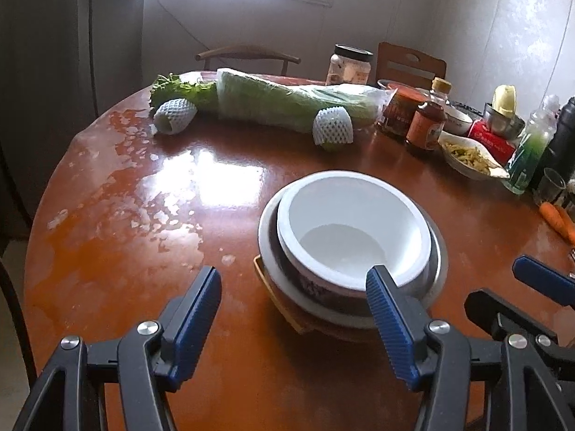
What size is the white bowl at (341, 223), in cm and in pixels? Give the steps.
True span: about 10.8 cm
Edges: (279, 203), (426, 265)
Span in pixels = sqrt((426 - 279)^2 + (265 - 203)^2) = 160 px
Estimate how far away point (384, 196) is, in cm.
22.1
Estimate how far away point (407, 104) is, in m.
0.502
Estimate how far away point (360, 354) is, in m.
0.201
